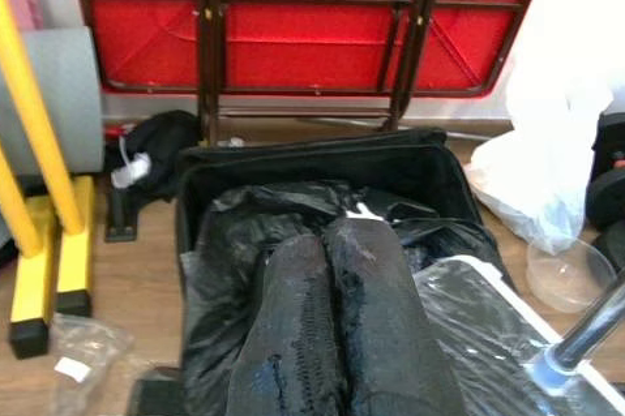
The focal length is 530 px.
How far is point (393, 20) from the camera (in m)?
1.008
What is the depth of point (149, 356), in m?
0.896
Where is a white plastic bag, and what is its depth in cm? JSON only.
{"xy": [526, 174], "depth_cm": 110.9}
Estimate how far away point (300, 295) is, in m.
0.073
